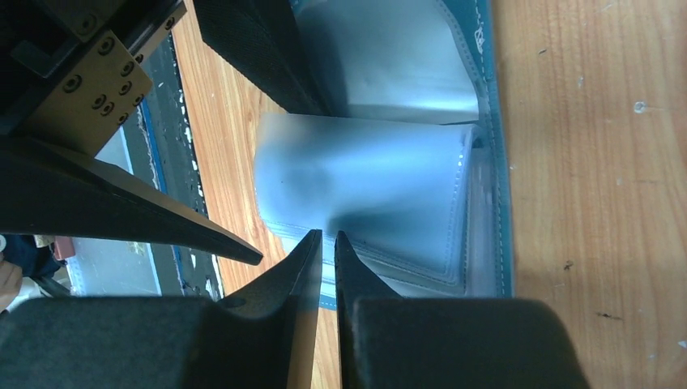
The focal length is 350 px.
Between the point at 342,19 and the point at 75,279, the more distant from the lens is the point at 75,279.
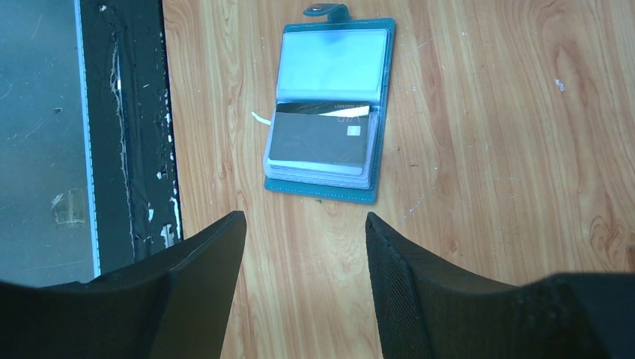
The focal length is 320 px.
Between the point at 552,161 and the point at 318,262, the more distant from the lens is the point at 318,262.
